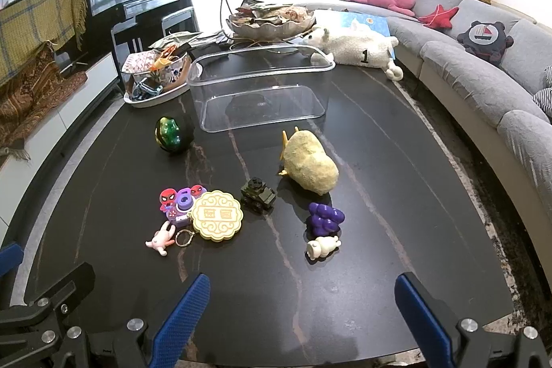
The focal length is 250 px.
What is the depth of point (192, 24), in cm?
194.1
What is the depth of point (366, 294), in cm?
22.3
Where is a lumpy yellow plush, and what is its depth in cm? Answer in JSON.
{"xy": [311, 166], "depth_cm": 26.1}
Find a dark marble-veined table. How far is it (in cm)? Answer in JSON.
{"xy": [389, 262], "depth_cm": 24.5}
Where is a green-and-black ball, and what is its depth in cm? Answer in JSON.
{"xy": [172, 135], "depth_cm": 30.4}
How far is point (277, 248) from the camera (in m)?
0.25
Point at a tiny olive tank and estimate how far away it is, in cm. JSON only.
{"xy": [259, 195], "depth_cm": 26.7}
